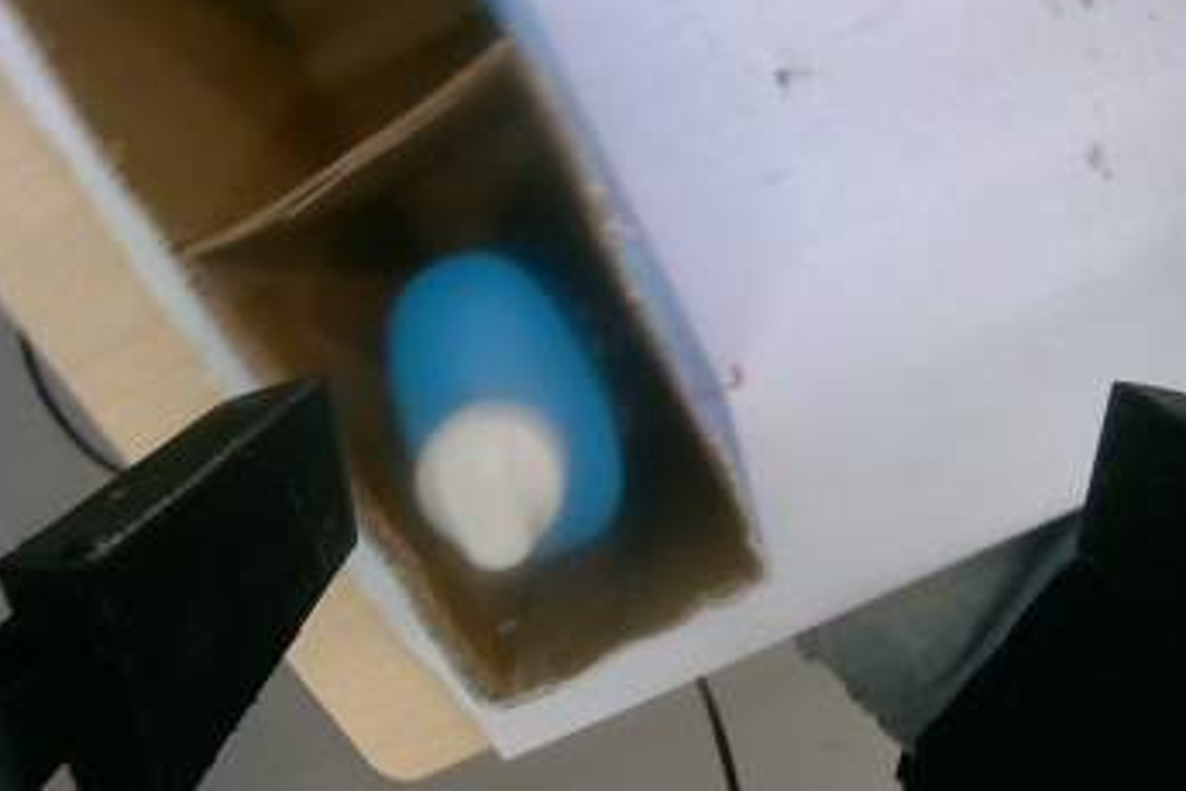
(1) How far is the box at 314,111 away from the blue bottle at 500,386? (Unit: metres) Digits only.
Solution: 0.191
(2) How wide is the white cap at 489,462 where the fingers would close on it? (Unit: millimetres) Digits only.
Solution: 31
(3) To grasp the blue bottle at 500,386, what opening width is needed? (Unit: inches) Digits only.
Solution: 2.1
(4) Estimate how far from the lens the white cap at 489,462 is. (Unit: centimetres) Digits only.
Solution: 15.7
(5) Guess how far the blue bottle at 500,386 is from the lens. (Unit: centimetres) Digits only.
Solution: 18.1
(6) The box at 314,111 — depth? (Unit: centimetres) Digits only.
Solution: 30.1
